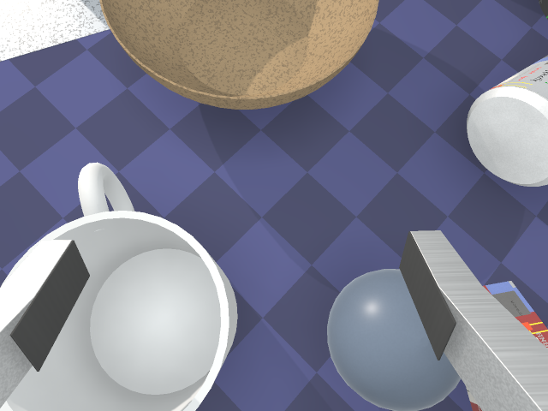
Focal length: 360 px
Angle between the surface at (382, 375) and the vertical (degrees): 52
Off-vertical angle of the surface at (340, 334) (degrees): 24
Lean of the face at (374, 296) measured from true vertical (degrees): 40
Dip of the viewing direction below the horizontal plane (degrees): 74
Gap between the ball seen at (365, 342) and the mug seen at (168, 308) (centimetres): 5
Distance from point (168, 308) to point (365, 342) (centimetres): 11
